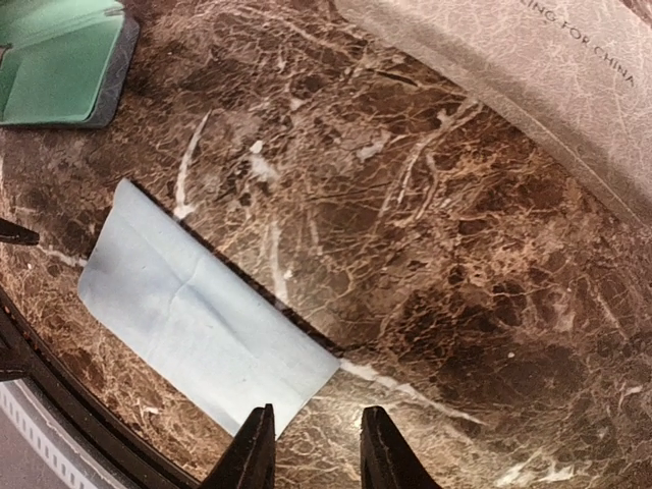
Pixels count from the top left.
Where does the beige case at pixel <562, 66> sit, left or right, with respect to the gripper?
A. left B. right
B
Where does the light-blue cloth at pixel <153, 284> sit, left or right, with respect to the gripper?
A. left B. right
A
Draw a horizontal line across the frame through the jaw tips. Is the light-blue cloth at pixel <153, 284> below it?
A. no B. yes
A
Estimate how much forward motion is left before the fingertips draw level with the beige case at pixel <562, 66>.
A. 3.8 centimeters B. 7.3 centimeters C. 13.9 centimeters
A
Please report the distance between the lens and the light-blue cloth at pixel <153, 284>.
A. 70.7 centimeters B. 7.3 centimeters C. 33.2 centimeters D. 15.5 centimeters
D
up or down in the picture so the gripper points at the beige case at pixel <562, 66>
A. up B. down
A
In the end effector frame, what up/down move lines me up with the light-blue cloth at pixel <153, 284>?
up by 0.3 centimeters
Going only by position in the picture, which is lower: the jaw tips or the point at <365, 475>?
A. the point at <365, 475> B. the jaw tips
A
